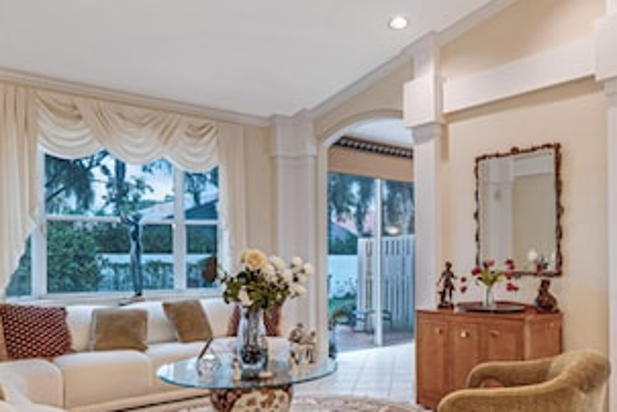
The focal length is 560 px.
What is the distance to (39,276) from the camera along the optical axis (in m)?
5.53

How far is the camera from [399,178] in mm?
7978

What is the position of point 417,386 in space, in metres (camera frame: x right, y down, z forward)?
(0.88, 1.45, 4.25)

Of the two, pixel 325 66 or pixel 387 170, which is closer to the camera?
pixel 325 66

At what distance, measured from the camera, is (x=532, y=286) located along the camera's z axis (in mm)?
4075

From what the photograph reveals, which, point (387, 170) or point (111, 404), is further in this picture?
point (387, 170)

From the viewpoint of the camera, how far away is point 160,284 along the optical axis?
6118mm

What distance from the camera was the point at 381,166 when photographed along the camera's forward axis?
7818mm

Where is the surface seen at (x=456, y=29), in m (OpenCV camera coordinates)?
(1.29, -1.49, 4.77)

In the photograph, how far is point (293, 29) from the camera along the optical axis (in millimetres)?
4804

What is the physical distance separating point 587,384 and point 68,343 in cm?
405

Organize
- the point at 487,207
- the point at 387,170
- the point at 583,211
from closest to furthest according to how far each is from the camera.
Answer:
the point at 583,211
the point at 487,207
the point at 387,170

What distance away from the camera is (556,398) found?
2151 millimetres

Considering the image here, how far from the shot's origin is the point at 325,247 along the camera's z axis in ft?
21.9

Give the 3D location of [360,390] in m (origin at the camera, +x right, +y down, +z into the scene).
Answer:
(0.49, 1.69, 4.93)

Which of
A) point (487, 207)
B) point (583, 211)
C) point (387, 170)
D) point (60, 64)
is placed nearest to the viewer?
point (583, 211)

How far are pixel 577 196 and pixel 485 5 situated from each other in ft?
5.75

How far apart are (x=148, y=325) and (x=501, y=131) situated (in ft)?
11.3

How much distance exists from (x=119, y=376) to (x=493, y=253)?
10.1 ft

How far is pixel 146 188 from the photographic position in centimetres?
617

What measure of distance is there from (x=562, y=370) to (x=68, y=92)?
497cm

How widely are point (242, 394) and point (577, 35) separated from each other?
3274mm

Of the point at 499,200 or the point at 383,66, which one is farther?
the point at 383,66
